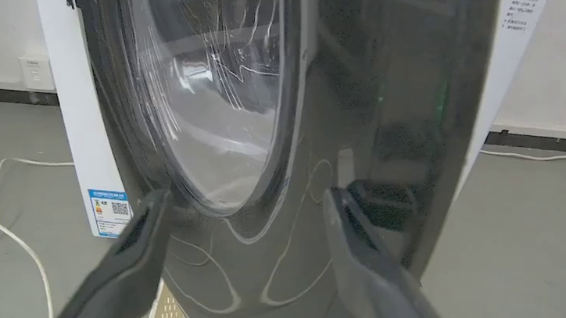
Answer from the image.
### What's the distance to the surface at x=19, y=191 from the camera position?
Estimated at 79.3 cm.

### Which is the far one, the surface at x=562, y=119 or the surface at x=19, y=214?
The surface at x=562, y=119 is the more distant one.

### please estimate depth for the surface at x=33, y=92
That's 110.2 cm.

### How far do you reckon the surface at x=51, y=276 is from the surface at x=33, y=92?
Roughly 72.5 cm.

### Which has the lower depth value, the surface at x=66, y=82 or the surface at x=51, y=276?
The surface at x=66, y=82, it seems.

